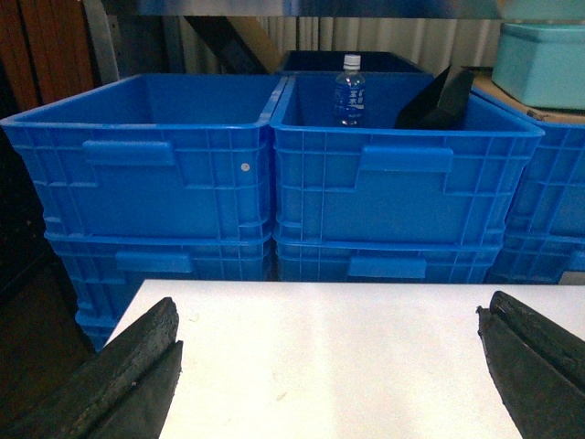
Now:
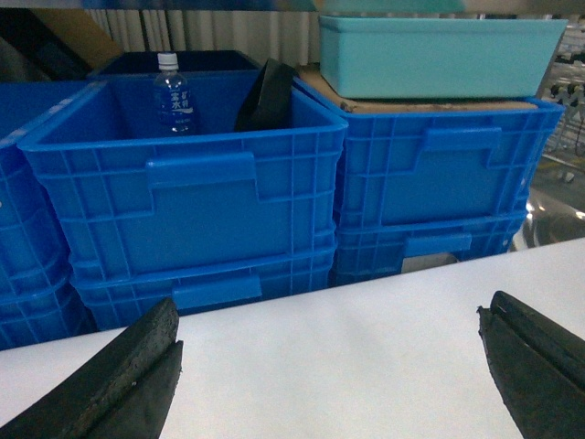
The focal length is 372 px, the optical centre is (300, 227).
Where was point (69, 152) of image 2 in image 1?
[306, 133]
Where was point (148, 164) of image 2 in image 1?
[364, 149]
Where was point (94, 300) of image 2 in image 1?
[287, 255]
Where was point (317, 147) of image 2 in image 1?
[511, 151]
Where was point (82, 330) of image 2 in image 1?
[268, 278]
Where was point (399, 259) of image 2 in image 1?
[560, 271]
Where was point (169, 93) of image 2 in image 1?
[349, 90]
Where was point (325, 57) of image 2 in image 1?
[505, 65]
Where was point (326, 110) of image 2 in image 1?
[514, 116]
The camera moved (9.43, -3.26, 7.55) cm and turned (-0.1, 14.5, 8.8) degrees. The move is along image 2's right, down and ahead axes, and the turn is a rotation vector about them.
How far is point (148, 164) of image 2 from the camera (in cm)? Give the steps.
Same point in image 1: (364, 149)
Lens distortion: small
With the camera's turn undone = (364, 149) rotated by (0.1, -14.5, -8.8) degrees = (257, 147)
Disparity in x = 257 - 148 = 109 px
Pixels from centre = 257 - 300 = -43 px
Depth = (focal length * move right - pixels from centre * move ahead) / disparity = (372 * 9.43 - (-43) * 7.55) / 109 = (3507.96 - (-324.65)) / 109 = 3832.61 / 109 = 35.2 cm
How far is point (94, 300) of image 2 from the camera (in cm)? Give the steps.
Same point in image 1: (287, 255)
Lens distortion: small
With the camera's turn undone = (287, 255) rotated by (0.1, -14.5, -8.8) degrees = (195, 265)
Disparity in x = 195 - 94 = 101 px
Pixels from centre = 195 - 300 = -105 px
Depth = (focal length * move right - pixels from centre * move ahead) / disparity = (372 * 9.43 - (-105) * 7.55) / 101 = (3507.96 - (-792.75)) / 101 = 4300.71 / 101 = 42.6 cm
